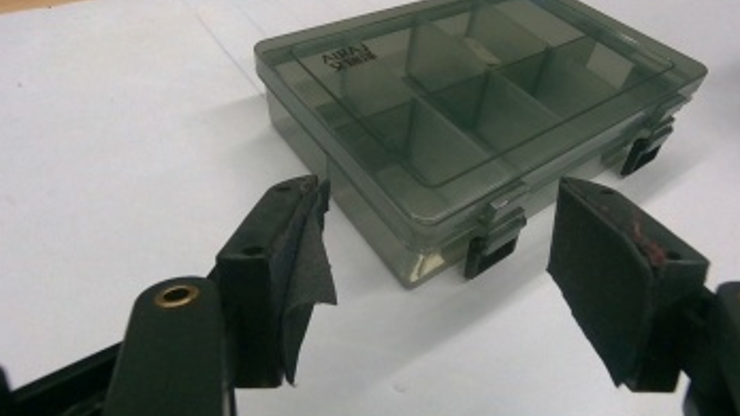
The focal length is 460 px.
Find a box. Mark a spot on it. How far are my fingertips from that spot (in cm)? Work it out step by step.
Where the fingertips would meet: pixel (432, 221), depth ≈ 11.4 cm
Box: pixel (453, 99), depth ≈ 23.2 cm
Forward = object depth − fingertip depth = 23.2 − 11.4 = 11.8 cm
Right of the fingertips ≈ 2.0 cm
Down from the fingertips ≈ -5.3 cm
Total distance = √(forward² + right² + down²) = √(11.8² + 2.0² + (-5.3)²) = 13.1 cm
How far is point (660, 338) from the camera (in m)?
0.07
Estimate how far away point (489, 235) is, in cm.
18.1
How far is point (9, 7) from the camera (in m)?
0.34
